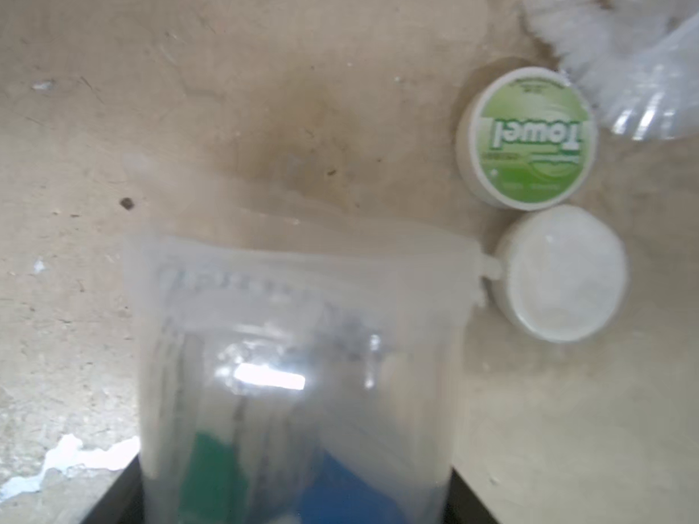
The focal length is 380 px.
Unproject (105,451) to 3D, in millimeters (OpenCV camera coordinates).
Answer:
(-92, 67, 133)

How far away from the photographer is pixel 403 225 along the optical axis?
0.493 ft

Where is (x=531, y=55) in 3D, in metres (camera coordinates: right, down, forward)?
(0.067, -0.073, 0.155)

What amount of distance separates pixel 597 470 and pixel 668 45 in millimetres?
147

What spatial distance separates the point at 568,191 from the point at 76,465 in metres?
0.204

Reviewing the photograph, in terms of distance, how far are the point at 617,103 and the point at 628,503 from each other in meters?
0.148

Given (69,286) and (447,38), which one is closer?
(69,286)

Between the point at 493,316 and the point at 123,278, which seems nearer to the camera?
the point at 123,278

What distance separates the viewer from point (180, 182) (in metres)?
0.130

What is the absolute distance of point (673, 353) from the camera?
18.0 cm

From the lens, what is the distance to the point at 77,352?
127mm

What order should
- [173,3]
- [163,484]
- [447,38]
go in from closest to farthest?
[163,484]
[173,3]
[447,38]

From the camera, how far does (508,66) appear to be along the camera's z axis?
0.154 meters

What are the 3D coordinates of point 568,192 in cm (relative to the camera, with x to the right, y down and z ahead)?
(7.6, -2.4, 15.2)

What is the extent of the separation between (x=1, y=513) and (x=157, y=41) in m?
0.173

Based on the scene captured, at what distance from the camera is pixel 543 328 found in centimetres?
15.3

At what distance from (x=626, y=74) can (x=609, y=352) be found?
0.097 metres

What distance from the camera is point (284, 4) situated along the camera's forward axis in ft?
0.434

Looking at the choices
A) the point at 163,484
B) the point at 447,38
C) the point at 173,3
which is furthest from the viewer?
the point at 447,38

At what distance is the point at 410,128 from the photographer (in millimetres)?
147

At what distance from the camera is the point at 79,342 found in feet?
0.417

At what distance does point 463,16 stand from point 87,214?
153 mm
